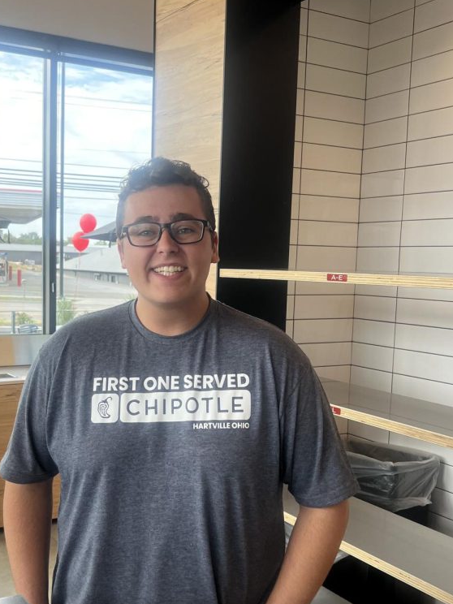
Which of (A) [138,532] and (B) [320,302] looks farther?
(B) [320,302]

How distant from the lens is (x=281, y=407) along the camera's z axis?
1.29m

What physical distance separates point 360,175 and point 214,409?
1922 mm

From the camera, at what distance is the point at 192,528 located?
1.22m

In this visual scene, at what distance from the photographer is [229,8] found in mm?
2218

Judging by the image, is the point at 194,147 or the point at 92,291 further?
the point at 92,291

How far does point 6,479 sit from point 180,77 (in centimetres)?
159

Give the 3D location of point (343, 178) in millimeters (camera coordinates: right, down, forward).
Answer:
(470, -498, 2894)

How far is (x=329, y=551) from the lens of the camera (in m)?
1.32

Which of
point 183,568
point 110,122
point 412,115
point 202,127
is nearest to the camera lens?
point 183,568

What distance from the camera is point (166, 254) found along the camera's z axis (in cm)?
129

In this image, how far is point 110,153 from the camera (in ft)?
16.0

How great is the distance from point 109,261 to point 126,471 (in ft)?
12.7

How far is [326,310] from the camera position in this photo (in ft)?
9.40

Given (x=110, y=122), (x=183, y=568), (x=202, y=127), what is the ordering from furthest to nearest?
(x=110, y=122)
(x=202, y=127)
(x=183, y=568)

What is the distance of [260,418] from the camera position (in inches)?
50.1

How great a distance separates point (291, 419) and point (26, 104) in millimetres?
3859

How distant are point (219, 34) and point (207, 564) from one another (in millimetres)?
1658

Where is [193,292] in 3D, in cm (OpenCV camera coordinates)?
(-6, -2, 130)

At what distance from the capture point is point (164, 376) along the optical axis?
1.29 meters

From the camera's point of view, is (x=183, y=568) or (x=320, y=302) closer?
(x=183, y=568)

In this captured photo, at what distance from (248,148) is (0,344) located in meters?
2.76

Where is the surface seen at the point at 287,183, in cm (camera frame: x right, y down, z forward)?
(21, -41, 244)
